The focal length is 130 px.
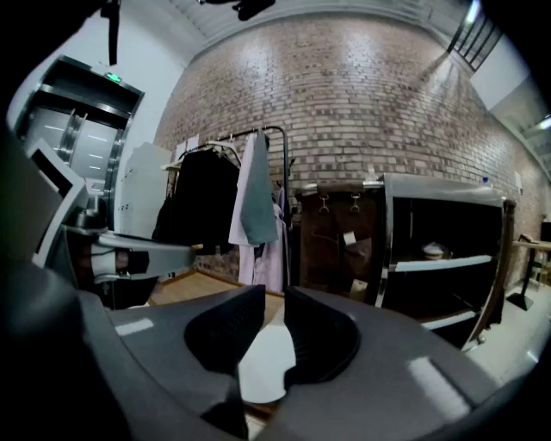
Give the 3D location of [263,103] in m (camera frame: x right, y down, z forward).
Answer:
(-0.129, -1.082, 0.974)

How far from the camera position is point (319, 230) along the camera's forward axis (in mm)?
454

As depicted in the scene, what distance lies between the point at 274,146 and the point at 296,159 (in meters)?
0.22

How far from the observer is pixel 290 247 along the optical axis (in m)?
0.64

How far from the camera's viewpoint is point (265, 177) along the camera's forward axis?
1.587ft

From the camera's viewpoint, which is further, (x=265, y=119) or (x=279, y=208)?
(x=265, y=119)

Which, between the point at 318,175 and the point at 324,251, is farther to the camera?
the point at 318,175

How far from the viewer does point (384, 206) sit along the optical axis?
0.35 meters

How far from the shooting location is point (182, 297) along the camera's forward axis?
382 millimetres

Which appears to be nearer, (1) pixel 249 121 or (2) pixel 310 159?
(2) pixel 310 159

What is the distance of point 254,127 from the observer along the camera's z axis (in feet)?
3.27

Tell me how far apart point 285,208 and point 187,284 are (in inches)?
23.09

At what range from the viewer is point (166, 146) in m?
1.46

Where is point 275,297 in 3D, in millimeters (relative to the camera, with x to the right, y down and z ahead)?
(-6, 270, 411)

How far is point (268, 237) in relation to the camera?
0.47 m

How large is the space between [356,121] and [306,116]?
387 millimetres

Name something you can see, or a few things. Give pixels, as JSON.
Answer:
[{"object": "white sole", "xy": [266, 367]}]

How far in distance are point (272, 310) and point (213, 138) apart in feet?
4.99
